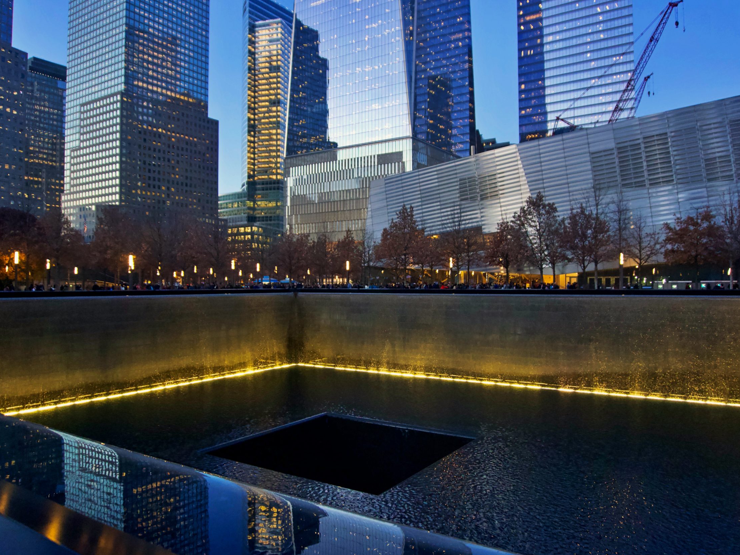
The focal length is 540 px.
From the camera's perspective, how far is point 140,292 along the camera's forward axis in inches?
913

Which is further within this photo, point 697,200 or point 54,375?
point 697,200

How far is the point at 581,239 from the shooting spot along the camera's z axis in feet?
139

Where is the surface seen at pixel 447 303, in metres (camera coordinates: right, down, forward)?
(3.50, 1.17, 24.28)

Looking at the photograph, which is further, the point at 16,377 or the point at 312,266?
the point at 312,266

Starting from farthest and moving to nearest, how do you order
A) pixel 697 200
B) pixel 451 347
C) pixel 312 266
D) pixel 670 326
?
pixel 312 266, pixel 697 200, pixel 451 347, pixel 670 326

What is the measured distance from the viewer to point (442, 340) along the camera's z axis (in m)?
24.0

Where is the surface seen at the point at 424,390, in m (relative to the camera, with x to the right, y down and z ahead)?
(2.06, 4.32, 20.57)

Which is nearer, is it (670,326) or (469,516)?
(469,516)

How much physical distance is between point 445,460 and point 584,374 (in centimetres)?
1035

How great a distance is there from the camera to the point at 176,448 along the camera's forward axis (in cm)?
1318

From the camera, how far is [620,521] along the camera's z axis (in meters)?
9.24

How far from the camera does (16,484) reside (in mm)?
3504

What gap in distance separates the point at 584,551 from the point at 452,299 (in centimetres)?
1643

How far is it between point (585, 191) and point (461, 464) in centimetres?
4588

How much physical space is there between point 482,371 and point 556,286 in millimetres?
12529

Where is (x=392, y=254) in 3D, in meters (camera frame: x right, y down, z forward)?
(2.23, -2.31, 53.54)

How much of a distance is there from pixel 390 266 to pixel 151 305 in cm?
3910

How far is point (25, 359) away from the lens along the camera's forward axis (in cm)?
1746

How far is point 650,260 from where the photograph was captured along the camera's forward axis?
50.3 m

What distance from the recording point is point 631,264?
51997mm

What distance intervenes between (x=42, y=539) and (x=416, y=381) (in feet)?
66.4

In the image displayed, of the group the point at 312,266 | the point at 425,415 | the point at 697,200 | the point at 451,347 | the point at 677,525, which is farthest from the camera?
the point at 312,266
